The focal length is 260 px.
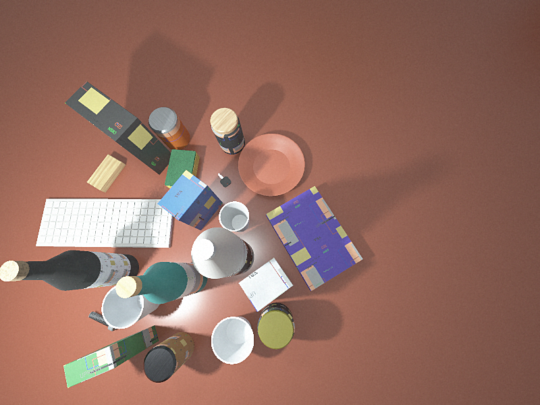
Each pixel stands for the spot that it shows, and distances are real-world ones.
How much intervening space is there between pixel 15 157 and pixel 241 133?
2.249 feet

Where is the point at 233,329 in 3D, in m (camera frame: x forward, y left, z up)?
(0.635, 0.089, -0.307)

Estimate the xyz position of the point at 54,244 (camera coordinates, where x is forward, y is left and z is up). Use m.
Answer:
(0.691, 0.570, -0.111)

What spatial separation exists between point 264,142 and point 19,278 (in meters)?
0.576

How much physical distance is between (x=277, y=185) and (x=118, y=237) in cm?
44.0

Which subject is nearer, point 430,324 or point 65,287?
point 65,287

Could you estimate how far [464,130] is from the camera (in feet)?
2.431

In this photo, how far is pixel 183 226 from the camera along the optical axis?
2.311 ft

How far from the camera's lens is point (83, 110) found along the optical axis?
56.3 cm

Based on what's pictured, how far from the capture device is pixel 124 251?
69.4cm

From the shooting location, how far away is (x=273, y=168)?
0.730m

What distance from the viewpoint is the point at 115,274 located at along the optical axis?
58.5cm

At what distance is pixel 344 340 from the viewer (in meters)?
0.624

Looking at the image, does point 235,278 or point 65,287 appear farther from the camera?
point 235,278

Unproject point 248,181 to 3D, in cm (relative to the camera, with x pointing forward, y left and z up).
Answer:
(70.9, 5.8, 5.6)

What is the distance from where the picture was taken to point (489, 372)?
598mm

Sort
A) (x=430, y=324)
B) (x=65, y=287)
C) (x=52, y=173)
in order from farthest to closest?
(x=52, y=173), (x=430, y=324), (x=65, y=287)

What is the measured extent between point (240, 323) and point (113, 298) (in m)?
0.293

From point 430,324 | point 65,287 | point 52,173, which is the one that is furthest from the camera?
point 52,173

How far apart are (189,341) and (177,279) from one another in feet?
0.729

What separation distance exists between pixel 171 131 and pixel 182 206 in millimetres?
229

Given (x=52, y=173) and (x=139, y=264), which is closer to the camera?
(x=139, y=264)

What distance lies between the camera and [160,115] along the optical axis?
66.3 cm
